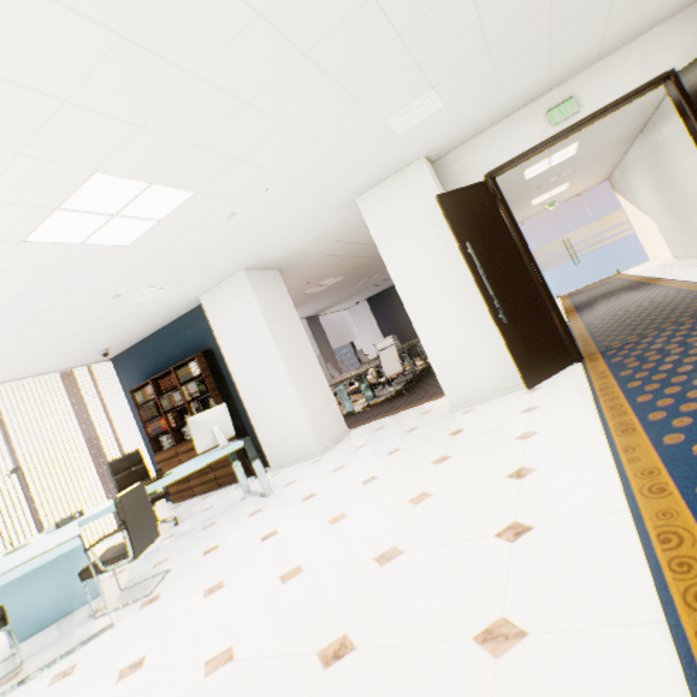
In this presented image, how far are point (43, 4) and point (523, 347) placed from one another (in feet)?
16.5

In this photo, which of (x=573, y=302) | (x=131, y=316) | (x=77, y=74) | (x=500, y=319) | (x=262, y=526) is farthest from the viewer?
(x=573, y=302)

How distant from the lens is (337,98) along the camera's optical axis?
3371 millimetres

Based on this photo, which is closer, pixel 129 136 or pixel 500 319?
pixel 129 136

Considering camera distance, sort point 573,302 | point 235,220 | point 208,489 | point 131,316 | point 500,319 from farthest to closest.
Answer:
1. point 573,302
2. point 208,489
3. point 131,316
4. point 500,319
5. point 235,220

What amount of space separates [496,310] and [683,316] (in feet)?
7.32

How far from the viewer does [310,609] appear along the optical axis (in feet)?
8.35

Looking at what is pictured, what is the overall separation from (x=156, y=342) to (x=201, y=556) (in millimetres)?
4881

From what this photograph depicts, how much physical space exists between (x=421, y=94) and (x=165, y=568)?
5039 mm

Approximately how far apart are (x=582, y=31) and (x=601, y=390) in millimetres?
3250

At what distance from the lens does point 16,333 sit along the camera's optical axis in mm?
5153

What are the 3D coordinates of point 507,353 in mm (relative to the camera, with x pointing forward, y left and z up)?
(5465, -1854, -42)

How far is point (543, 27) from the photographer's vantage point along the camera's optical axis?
3.73 meters

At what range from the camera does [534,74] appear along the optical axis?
15.0 feet

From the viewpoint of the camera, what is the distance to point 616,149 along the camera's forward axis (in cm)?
1070

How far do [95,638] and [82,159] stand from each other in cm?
347

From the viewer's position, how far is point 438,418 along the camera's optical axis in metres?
5.80

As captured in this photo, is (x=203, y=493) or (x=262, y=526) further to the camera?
(x=203, y=493)

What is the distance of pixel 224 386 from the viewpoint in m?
7.62

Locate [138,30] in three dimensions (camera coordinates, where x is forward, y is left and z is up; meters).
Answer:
(2.03, 1.01, 1.52)

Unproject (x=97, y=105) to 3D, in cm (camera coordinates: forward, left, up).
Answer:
(236, 139, 135)

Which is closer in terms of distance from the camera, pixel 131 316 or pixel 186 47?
pixel 186 47

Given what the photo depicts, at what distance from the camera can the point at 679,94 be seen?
4.75 metres
